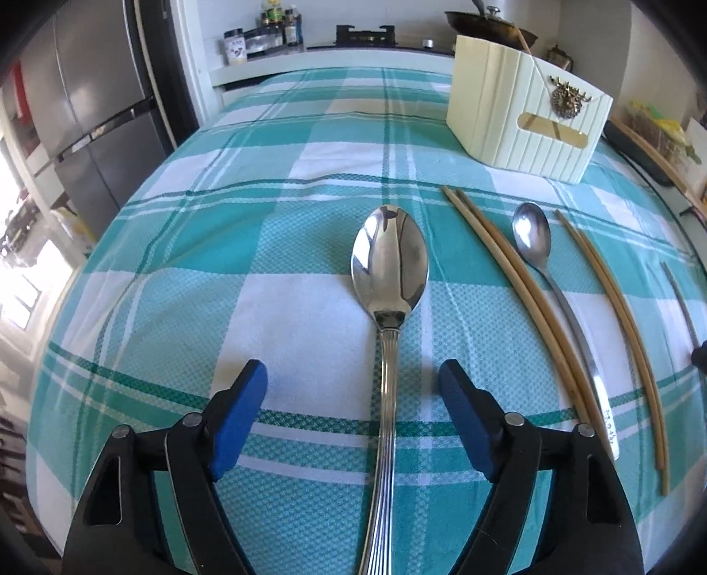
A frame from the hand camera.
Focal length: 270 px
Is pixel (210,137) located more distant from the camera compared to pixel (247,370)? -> yes
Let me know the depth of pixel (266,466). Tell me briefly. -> Depth: 9.5 centimeters.
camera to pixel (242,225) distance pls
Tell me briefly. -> Somewhere near 17.6 centimeters.
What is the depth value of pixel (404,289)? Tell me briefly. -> 13.0 centimeters, roughly.
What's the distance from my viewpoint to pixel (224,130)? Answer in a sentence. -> Pixel (224,130) sits about 29.5 centimeters away.
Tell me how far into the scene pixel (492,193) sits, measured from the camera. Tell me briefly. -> Close to 19.5 centimeters.
